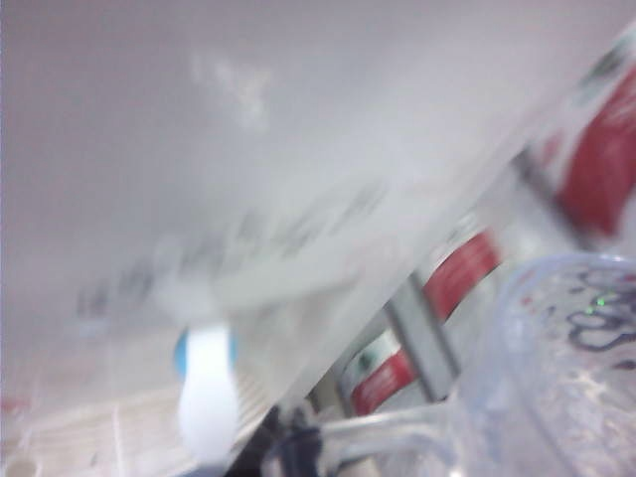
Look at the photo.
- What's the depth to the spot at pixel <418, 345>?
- Roughly 56.0 centimeters from the viewpoint.
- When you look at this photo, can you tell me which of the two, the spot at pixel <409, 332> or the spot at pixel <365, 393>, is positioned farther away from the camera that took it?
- It's the spot at pixel <365, 393>.
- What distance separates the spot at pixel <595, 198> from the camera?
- The camera is 33.7 centimeters from the spot at pixel <595, 198>.
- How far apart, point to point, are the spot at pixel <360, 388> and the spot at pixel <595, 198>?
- Somewhere around 48.3 centimeters.
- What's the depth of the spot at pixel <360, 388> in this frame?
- 71.4 centimeters.
